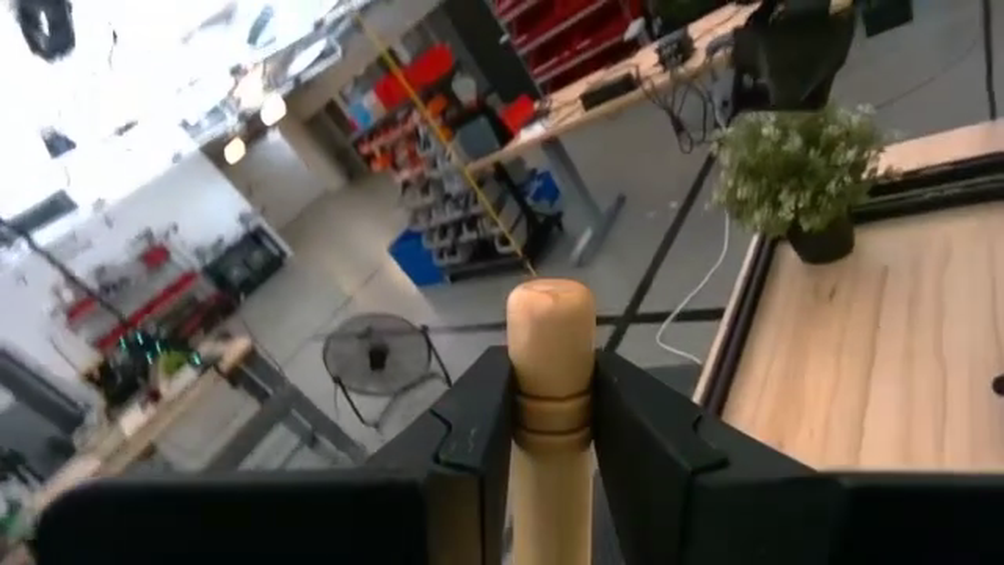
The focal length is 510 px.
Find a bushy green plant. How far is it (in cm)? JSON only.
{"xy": [796, 156], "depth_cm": 54.4}
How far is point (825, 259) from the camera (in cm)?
63.9
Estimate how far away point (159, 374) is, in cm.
242.1
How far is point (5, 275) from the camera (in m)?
4.039
